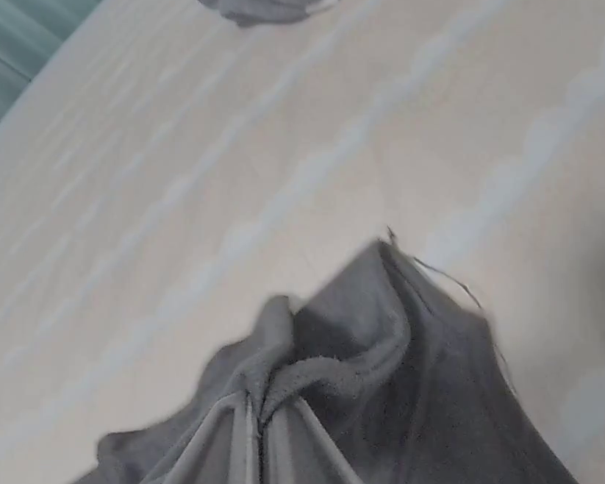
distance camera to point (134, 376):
7.9 inches
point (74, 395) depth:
8.7 inches
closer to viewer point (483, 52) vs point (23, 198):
point (483, 52)
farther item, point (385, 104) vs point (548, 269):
point (385, 104)
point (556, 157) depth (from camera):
5.2 inches
